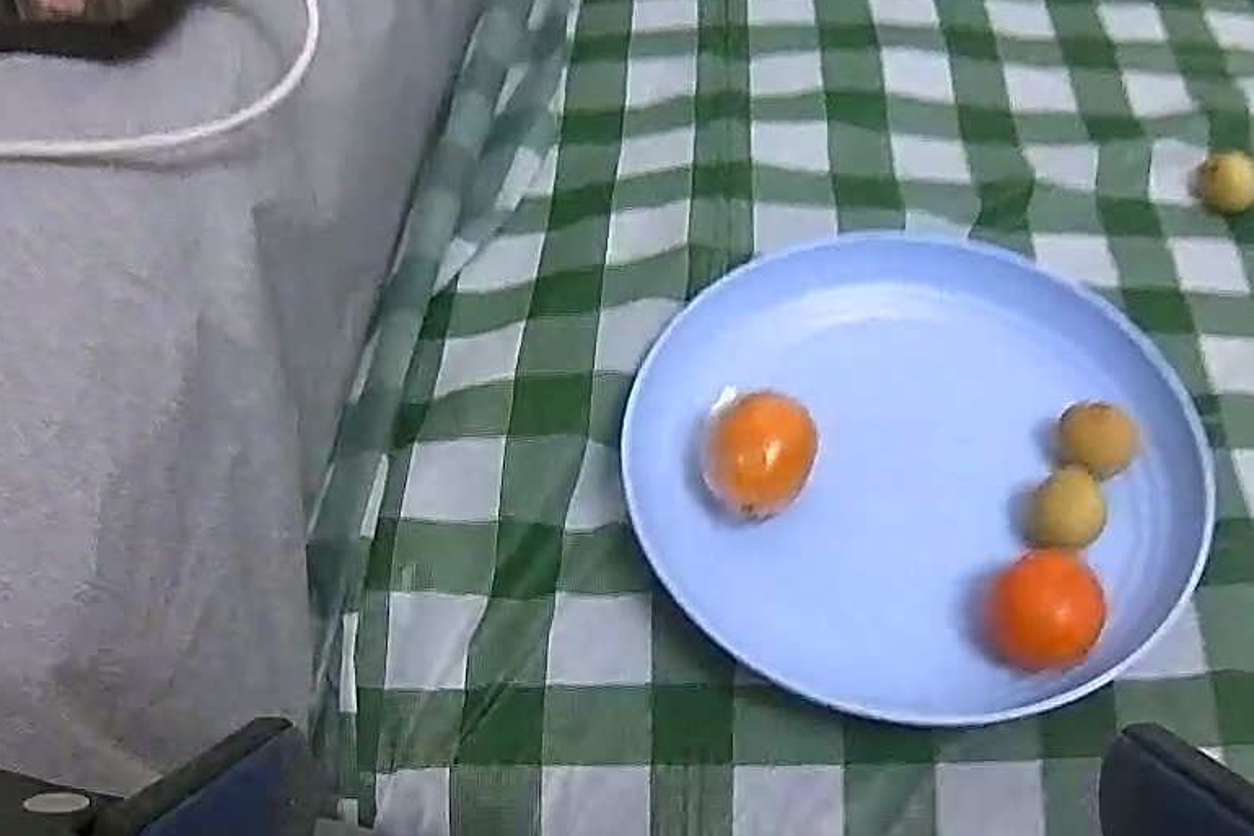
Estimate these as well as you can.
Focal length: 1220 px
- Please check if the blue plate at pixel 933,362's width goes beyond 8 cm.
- yes
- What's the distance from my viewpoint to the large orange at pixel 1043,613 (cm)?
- around 34.8 cm
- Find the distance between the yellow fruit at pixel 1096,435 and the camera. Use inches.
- around 15.6 in
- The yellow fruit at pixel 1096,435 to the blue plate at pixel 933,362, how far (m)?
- around 0.066 m
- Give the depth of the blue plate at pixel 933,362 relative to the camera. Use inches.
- around 16.9 in
